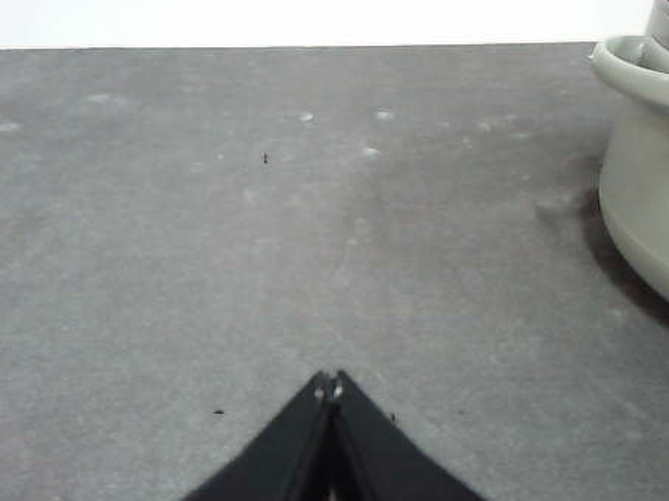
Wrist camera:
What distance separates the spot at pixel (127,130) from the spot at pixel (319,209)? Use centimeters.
They're about 19.5 cm apart.
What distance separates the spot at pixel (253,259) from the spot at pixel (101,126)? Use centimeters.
They're about 23.5 cm apart.
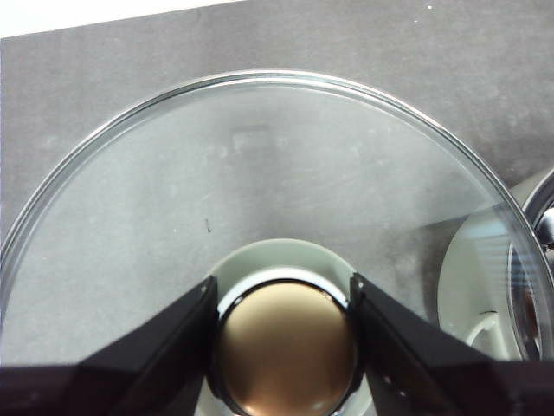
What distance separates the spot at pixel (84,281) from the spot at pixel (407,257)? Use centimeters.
They're about 32.9 cm apart.
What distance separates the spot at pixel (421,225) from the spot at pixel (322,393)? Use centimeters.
They're about 34.2 cm apart.
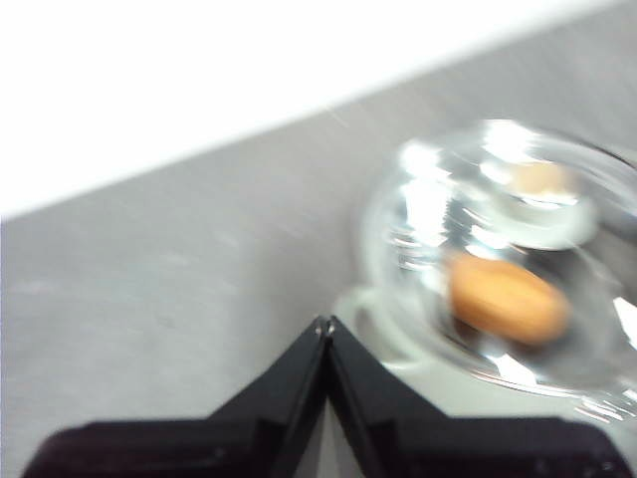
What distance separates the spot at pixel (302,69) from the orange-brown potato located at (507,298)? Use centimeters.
They're about 46.8 cm apart.
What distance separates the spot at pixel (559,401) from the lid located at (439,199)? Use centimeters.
They're about 19.0 cm apart.
